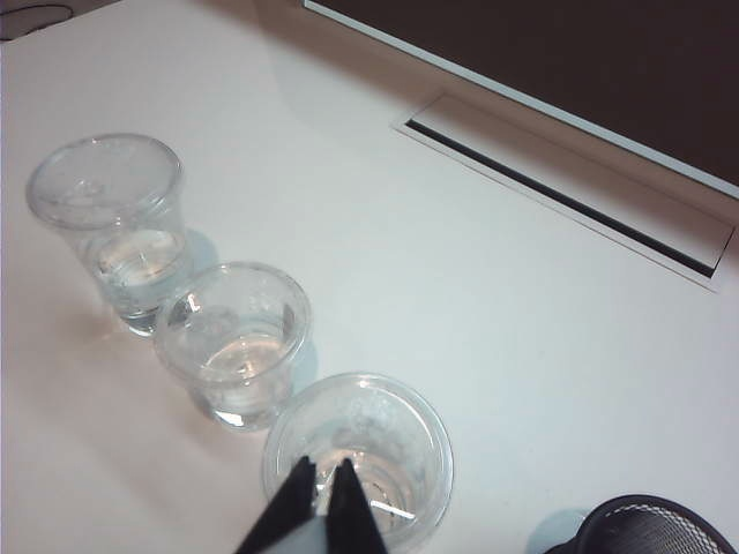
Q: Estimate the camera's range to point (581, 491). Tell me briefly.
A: From the viewpoint of this photo, point (581, 491) is 37.7 cm away.
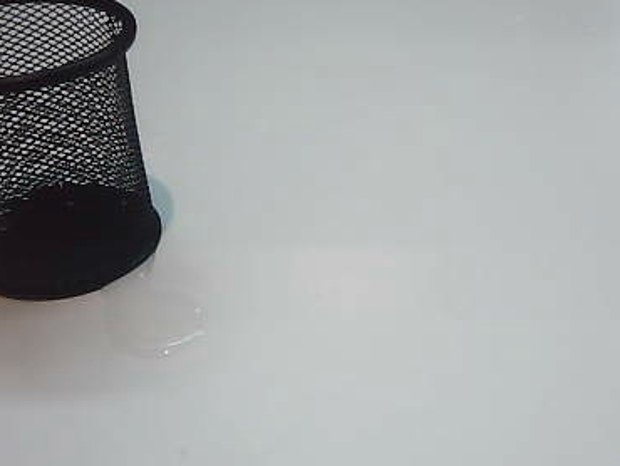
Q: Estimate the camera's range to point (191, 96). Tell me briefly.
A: From the viewpoint of this photo, point (191, 96) is 47.0 cm away.
